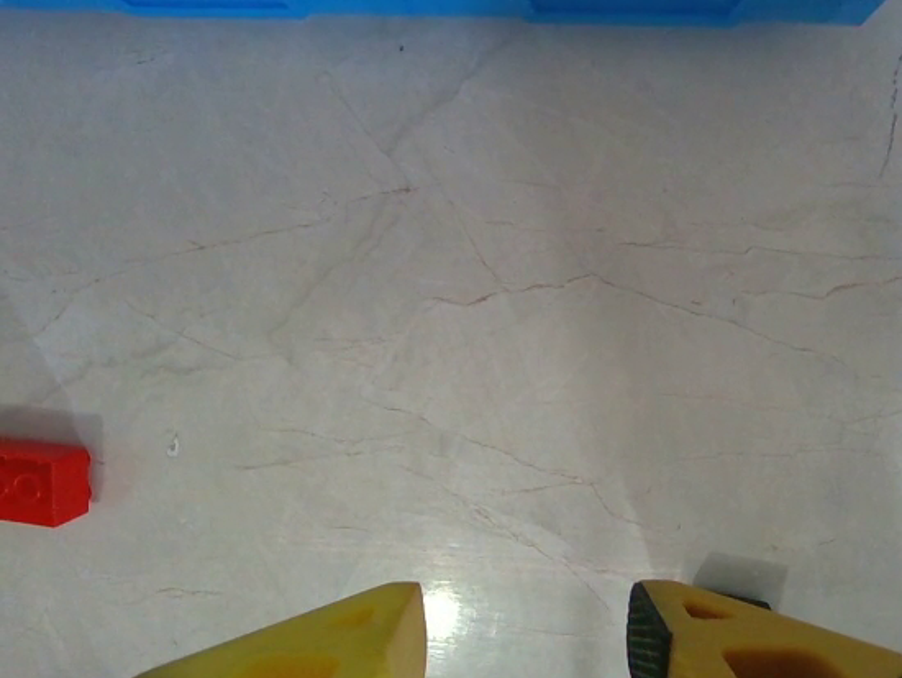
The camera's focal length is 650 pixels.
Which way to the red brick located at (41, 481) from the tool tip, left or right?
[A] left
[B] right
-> A
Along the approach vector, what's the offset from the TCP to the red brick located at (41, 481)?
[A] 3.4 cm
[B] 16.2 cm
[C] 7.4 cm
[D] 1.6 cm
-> B
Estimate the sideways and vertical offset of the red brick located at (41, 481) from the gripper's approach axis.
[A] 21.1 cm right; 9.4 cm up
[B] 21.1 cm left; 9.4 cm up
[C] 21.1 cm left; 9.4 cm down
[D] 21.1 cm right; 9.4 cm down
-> C
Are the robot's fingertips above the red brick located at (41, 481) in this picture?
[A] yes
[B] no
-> B
